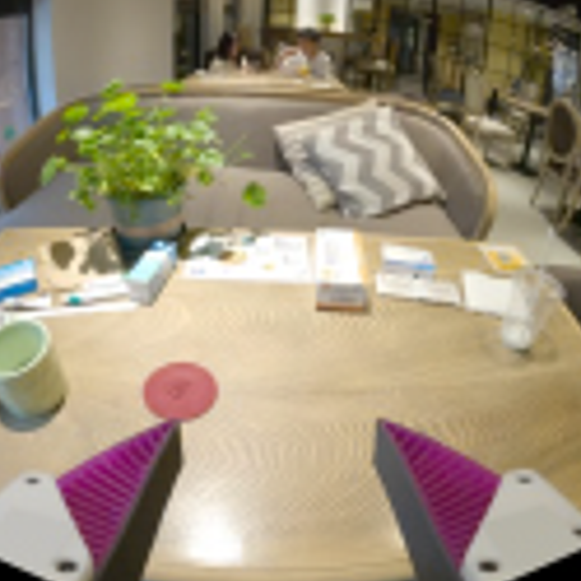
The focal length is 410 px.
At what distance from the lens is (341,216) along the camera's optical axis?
1.364 meters

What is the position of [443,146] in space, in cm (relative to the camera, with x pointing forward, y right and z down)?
(142.6, 59.8, -55.2)

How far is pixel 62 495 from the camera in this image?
0.086m

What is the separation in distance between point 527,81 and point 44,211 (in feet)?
22.326

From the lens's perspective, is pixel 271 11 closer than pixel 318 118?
No

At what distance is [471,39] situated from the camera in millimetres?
4995

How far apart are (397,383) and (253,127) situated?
1353 mm

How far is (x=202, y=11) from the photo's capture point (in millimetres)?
3724

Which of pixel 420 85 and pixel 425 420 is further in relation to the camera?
pixel 420 85

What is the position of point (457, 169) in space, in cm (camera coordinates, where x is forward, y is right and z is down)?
(135.8, 61.8, -43.8)

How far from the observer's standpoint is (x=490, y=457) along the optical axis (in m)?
0.403

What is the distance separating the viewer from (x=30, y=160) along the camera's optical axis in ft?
4.288

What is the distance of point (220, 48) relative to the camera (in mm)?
3098

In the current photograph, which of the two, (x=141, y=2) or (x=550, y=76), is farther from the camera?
(x=550, y=76)

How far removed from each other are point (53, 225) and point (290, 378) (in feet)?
3.422

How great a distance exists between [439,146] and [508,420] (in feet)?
4.166

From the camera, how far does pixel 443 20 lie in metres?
4.886

